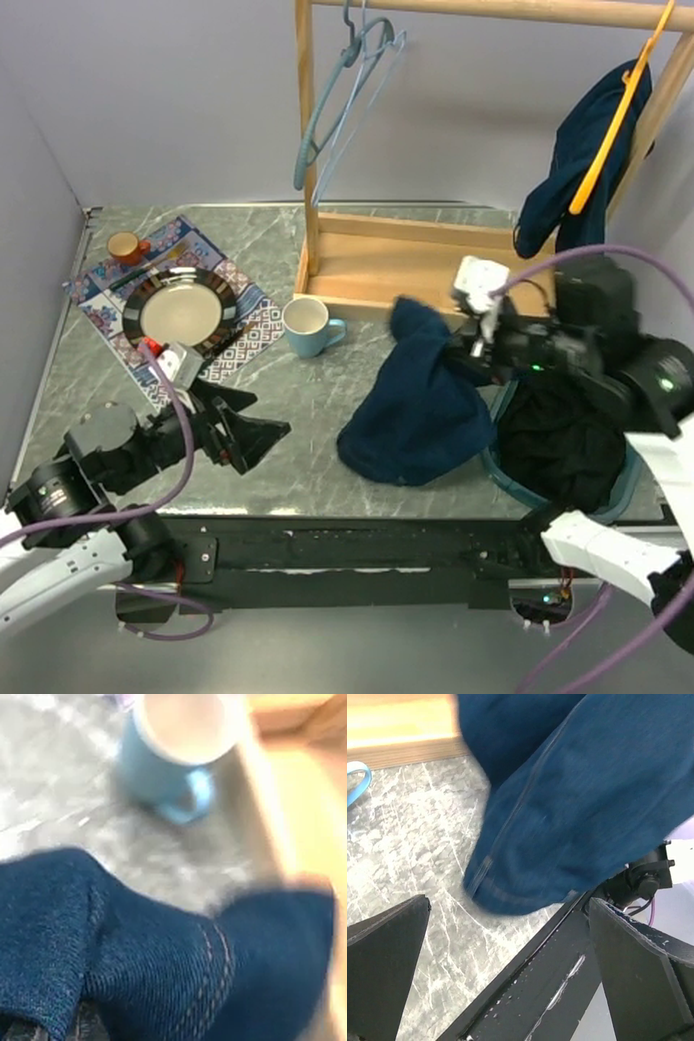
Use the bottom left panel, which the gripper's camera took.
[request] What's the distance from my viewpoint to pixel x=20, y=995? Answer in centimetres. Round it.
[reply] 12 centimetres, roughly.
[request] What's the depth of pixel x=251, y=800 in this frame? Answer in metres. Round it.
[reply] I'd estimate 0.56 metres.
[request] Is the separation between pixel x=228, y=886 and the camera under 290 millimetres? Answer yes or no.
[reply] no
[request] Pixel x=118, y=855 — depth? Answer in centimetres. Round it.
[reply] Approximately 54 centimetres.
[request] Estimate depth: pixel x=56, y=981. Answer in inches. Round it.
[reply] It's 5 inches away.
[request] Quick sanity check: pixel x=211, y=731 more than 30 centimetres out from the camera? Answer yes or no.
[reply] yes
